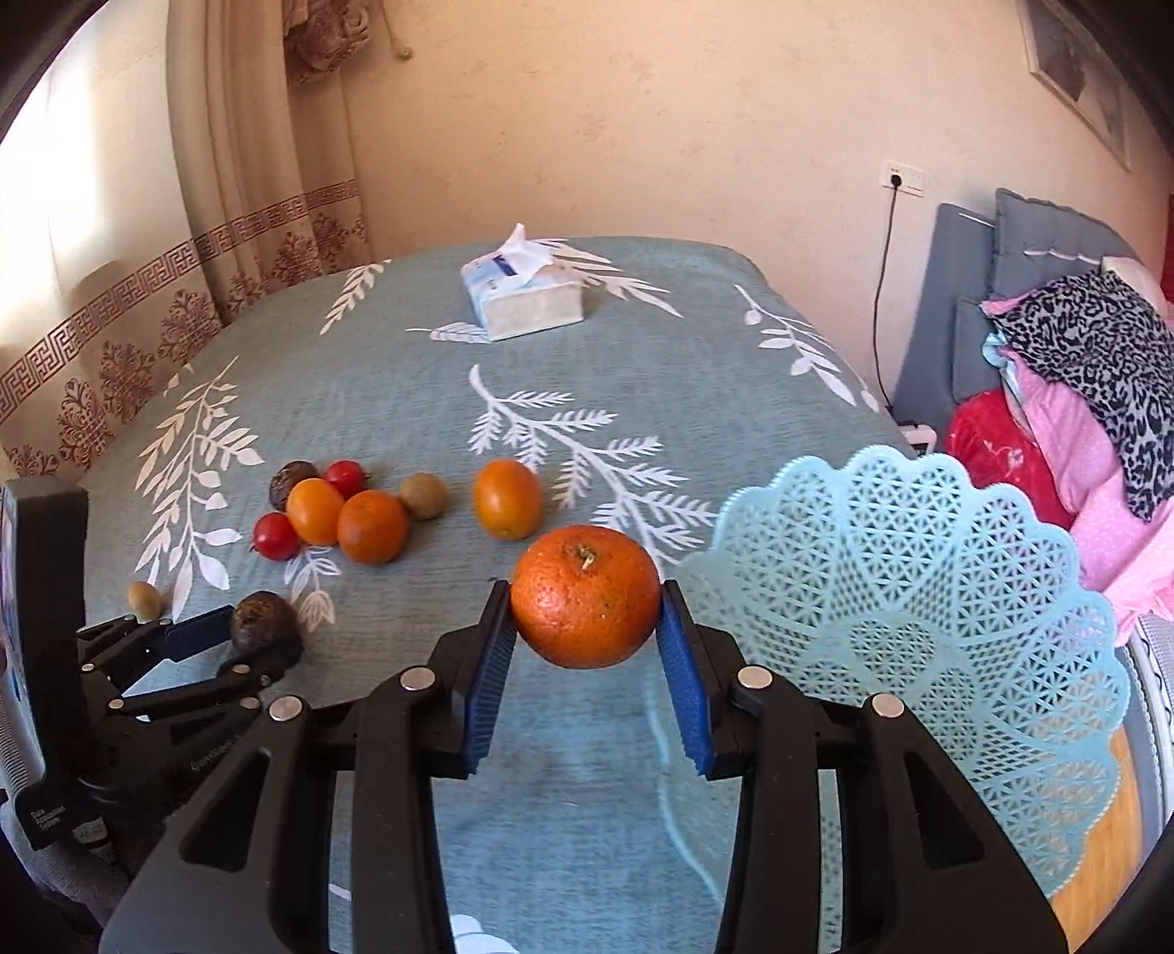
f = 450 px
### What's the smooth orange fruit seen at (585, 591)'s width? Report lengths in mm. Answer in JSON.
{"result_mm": 37}

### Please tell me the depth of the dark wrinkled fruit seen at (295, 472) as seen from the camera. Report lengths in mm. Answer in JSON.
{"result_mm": 253}

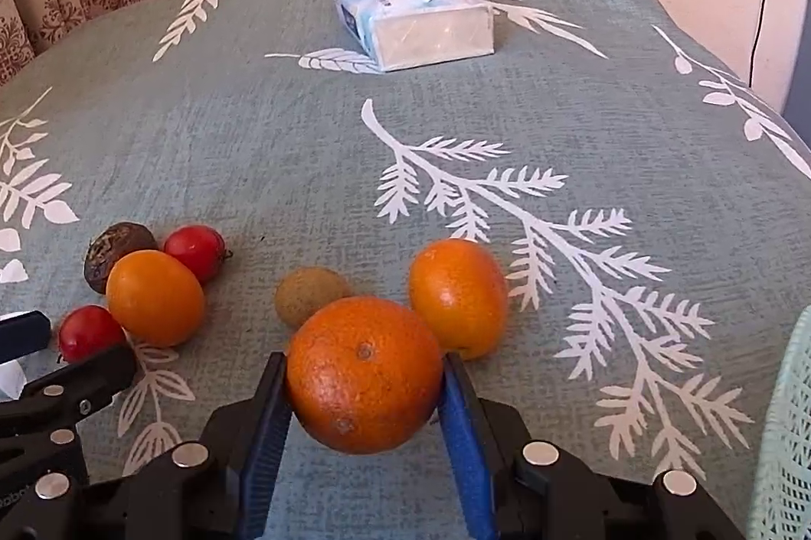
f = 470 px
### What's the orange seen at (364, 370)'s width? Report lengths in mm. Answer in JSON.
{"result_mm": 36}

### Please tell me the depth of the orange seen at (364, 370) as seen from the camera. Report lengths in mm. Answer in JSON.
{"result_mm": 102}

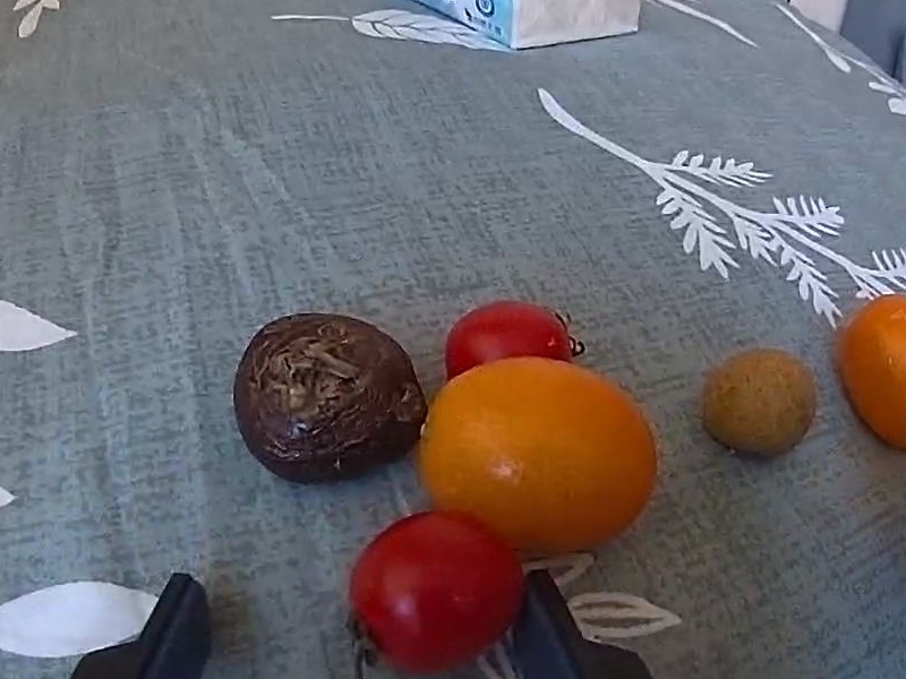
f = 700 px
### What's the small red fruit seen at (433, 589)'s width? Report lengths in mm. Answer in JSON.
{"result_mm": 27}

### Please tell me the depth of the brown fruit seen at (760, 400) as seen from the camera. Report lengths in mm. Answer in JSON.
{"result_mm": 139}

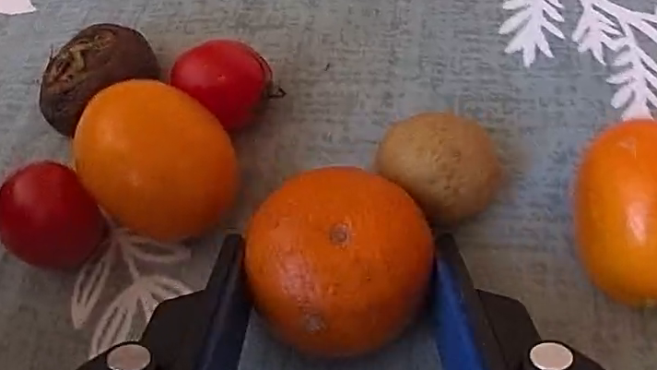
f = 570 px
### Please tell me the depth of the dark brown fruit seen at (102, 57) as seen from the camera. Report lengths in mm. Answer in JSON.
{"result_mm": 156}

